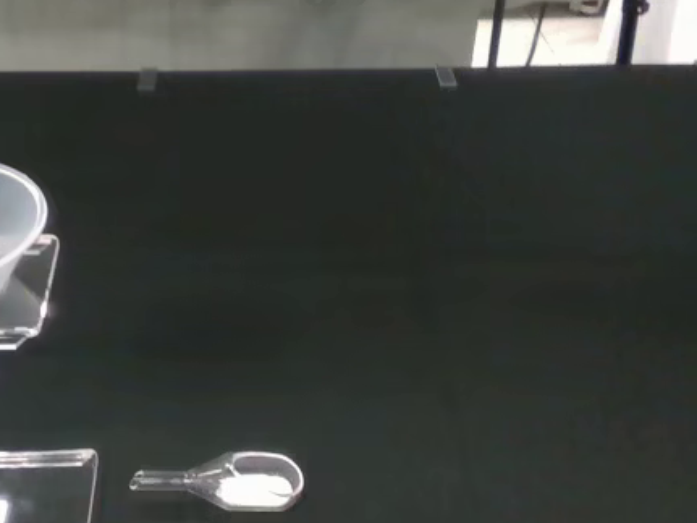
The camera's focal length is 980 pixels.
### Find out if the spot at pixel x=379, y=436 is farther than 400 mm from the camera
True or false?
true

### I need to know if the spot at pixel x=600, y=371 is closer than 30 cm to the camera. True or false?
false

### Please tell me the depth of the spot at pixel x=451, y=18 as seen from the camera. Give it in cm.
149.4 cm

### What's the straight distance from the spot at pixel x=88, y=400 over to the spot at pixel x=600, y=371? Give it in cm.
36.1 cm

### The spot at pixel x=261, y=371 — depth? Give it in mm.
694 mm

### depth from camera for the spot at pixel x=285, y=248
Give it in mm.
810 mm

